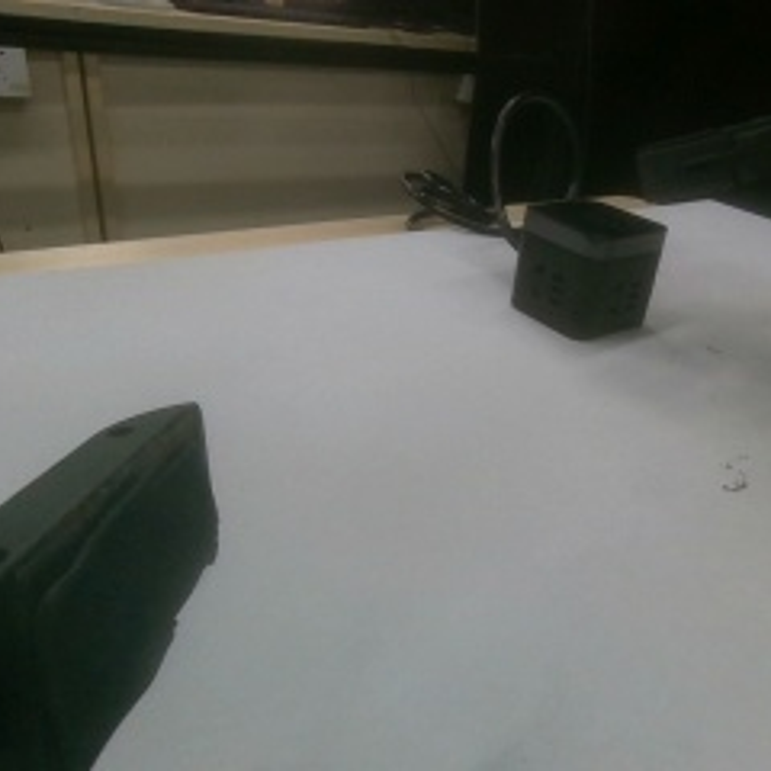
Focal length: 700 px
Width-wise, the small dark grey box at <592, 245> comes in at 2.8 inches.
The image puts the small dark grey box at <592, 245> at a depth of 13.5 inches.
